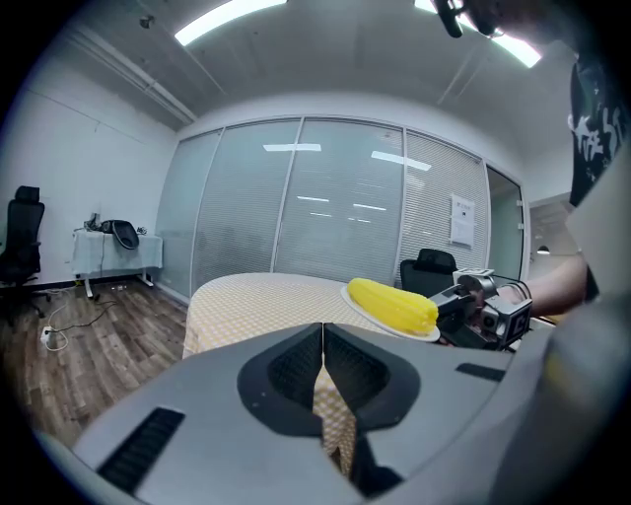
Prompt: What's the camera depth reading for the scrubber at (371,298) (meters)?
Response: not found

Prompt: Out of the surface at (442,224) and the table at (257,302), which one is the farther away?
Response: surface at (442,224)

